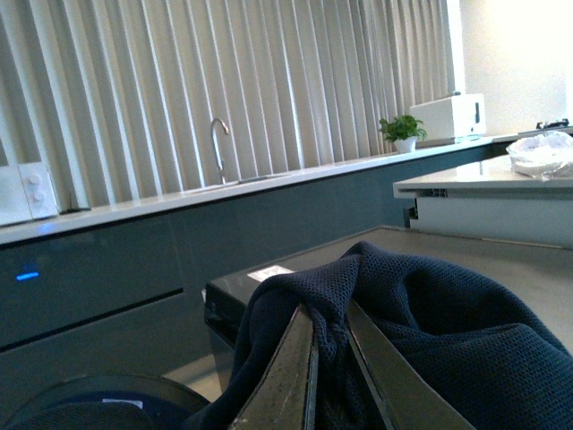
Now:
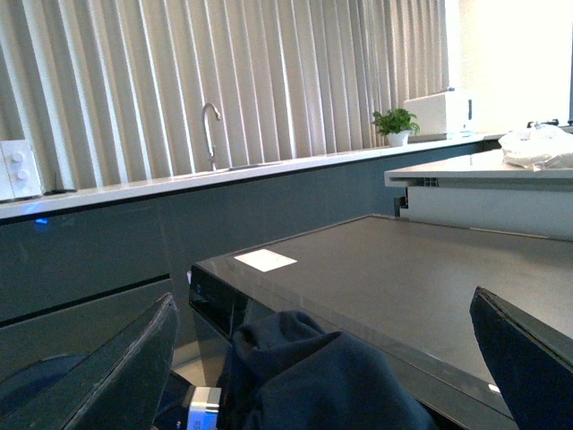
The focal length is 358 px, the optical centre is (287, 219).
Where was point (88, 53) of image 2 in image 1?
[99, 75]
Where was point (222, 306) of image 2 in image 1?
[237, 325]
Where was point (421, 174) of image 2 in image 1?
[429, 185]
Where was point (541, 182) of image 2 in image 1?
[550, 191]
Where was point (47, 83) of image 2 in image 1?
[60, 106]
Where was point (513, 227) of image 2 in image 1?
[525, 236]
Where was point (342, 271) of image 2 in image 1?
hidden
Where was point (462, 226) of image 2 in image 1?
[473, 236]
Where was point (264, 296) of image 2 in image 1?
hidden
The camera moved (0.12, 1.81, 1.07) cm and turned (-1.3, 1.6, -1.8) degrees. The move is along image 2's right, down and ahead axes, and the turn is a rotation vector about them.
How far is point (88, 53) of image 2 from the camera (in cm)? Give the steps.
Match in image 1: (99, 75)
Lens distortion: small
With the camera's turn undone = (99, 75) rotated by (1.3, -1.6, 1.8) degrees = (89, 57)
Shift in y = 57 - 53 = 4 px, too small to triangulate
Depth by eye: about 180.9 cm
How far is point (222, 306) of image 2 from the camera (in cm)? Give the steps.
Match in image 1: (237, 325)
Lens distortion: small
With the camera's turn undone = (237, 325) rotated by (1.3, -1.6, 1.8) degrees = (224, 315)
Shift in y = 315 - 306 = 9 px, too small to triangulate
Depth by eye: about 59.3 cm
